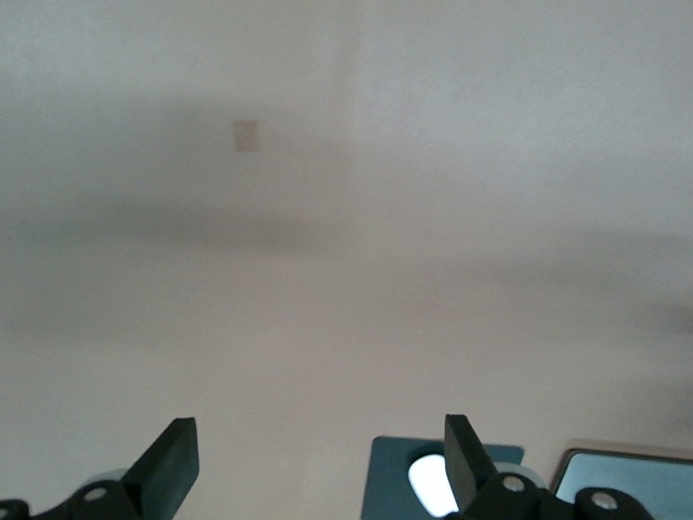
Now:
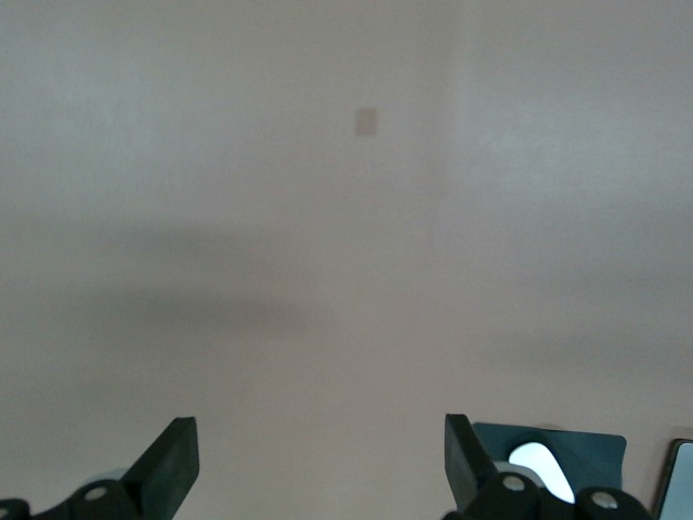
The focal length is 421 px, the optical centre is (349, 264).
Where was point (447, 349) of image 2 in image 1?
[348, 372]
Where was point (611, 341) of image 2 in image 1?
[515, 366]
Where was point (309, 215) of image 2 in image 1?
[191, 238]
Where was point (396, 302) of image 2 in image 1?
[293, 328]
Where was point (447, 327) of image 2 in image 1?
[347, 352]
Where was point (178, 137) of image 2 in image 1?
[27, 148]
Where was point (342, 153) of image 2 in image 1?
[223, 171]
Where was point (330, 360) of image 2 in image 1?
[228, 381]
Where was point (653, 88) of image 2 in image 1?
[579, 105]
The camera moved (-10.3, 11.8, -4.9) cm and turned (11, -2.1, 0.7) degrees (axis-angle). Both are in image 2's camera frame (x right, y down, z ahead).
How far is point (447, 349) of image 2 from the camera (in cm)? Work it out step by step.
Same point in image 1: (348, 372)
Lens distortion: small
Without the rotation = (348, 372) rotated by (-11, 2.1, -0.7) degrees = (366, 464)
Parallax in y = 464 - 349 = 115 px
Pixels from centre = 464 - 264 = 200 px
Depth = (focal length · move down - pixels from centre · move ahead) / parallax = (421 · 11.8 - 200 · (-4.9)) / 115 = (4967.8 - (-980)) / 115 = 5947.8 / 115 = 51.7 cm
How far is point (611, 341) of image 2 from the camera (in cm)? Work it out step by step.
Same point in image 1: (515, 366)
Lens distortion: small
Without the rotation = (515, 366) rotated by (-11, 2.1, -0.7) degrees = (547, 457)
Parallax in y = 457 - 341 = 116 px
Pixels from centre = 457 - 264 = 193 px
Depth = (focal length · move down - pixels from centre · move ahead) / parallax = (421 · 11.8 - 193 · (-4.9)) / 116 = (4967.8 - (-945.7)) / 116 = 5913.5 / 116 = 51.0 cm
